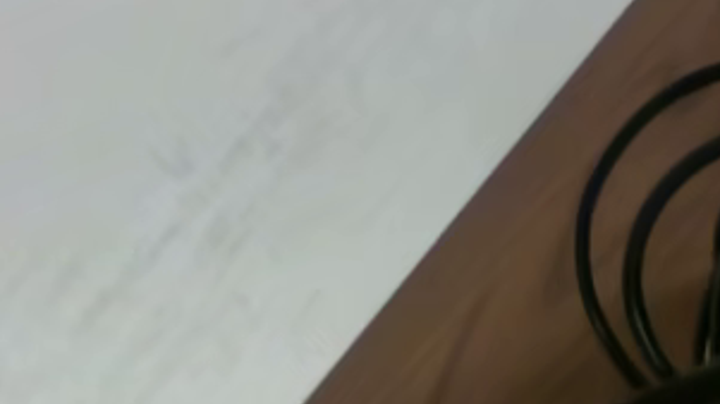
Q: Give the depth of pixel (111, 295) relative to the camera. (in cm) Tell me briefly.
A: From the viewpoint of this photo, pixel (111, 295) is 40.8 centimeters away.
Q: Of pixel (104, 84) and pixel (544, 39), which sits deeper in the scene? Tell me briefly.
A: Of pixel (104, 84) and pixel (544, 39), the camera is farther from pixel (544, 39).
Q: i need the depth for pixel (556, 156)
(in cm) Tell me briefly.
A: Pixel (556, 156) is at a depth of 48.1 centimeters.
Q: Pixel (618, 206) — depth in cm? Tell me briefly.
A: The camera is separated from pixel (618, 206) by 42.2 centimeters.
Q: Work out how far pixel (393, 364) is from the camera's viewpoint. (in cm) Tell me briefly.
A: The camera is separated from pixel (393, 364) by 45.6 centimeters.
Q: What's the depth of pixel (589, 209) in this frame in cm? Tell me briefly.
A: Seen from the camera, pixel (589, 209) lies at a depth of 43.4 centimeters.
